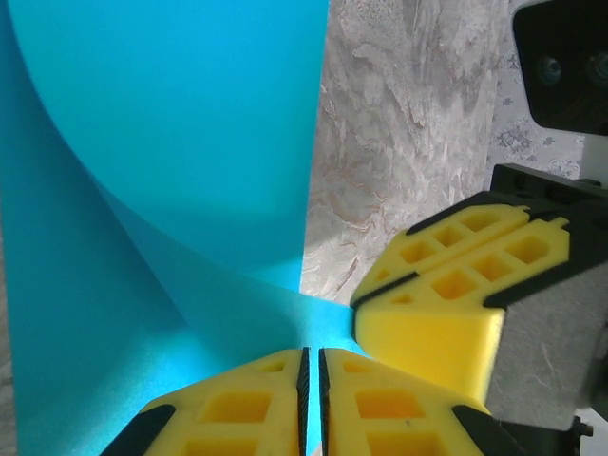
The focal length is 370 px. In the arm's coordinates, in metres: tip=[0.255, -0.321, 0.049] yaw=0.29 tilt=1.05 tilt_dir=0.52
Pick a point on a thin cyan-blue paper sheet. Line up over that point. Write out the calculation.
Thin cyan-blue paper sheet: pixel (157, 123)
Spot straight below the gripper: (254, 347)
Gap right in the image ~ -0.012 m
Gap up in the image ~ 0.060 m
Image right, in the arm's axes = (cos(yaw), sin(yaw)) = (cos(0.29), sin(0.29)) = (0.958, 0.286)
Image up, in the arm's axes = (-sin(yaw), cos(yaw)) = (-0.286, 0.958)
Move = gap right * image right + gap up * image up = -0.012 * (0.958, 0.286) + 0.060 * (-0.286, 0.958) = (-0.029, 0.054) m
Goal = tip + move = (0.255, -0.321) + (-0.029, 0.054) = (0.226, -0.267) m
Distance to move = sqrt((-0.029)**2 + 0.054**2) = 0.061 m
Already lined up (within 0.02 m)? 0.061 >= 0.02, so no
